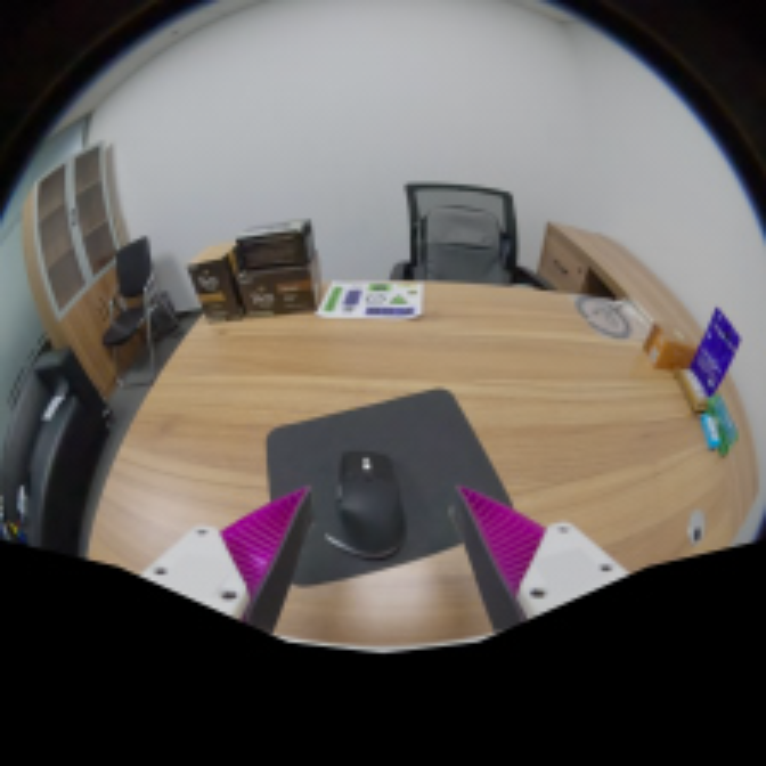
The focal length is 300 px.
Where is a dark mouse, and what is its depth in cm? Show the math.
Position in the image: (367, 504)
Edge pixels: (340, 499), (401, 511)
Span in the image = √((401 - 340)² + (511 - 499)²) = 62 px
True span ≈ 5.8 cm
Distance from the camera = focal length · true span / span in the image = 300 · 5.8 / 62 = 28.1 cm
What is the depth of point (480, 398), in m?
0.405
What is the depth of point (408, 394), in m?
0.412
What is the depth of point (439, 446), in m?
0.354
